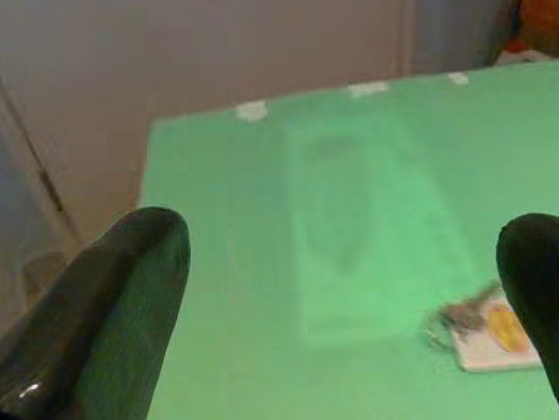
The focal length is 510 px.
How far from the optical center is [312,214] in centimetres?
40.9

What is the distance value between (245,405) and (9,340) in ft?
0.785

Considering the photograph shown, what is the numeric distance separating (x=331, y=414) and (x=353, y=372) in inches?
1.10

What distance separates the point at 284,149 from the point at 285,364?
0.242 metres

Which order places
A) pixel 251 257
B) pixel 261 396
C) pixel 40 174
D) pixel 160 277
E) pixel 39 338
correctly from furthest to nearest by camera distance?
pixel 40 174
pixel 251 257
pixel 261 396
pixel 160 277
pixel 39 338

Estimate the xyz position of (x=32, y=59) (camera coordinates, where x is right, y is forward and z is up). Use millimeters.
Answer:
(-409, 854, 249)

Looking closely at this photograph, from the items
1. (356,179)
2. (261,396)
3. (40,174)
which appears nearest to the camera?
(261,396)

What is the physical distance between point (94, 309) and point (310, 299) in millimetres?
279

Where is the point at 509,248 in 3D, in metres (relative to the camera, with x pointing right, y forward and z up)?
(0.045, 0.096, -0.008)

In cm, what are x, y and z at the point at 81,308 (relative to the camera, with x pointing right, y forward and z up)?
(-2.5, 6.7, -1.3)

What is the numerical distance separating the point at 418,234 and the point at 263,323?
136 mm

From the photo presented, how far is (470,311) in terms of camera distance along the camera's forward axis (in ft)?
1.021

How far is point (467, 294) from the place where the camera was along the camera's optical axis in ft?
1.061

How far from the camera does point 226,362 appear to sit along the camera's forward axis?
30.8 cm

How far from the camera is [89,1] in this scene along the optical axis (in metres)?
0.837

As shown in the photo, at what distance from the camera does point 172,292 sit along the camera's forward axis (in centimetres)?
9.3

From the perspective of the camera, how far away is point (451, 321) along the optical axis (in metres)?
0.308

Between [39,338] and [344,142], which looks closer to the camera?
[39,338]

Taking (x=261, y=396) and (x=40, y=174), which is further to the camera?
(x=40, y=174)

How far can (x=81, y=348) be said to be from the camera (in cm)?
6.3

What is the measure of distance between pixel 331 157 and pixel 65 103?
2.039 ft

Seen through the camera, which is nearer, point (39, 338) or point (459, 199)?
point (39, 338)

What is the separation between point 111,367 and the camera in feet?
0.223
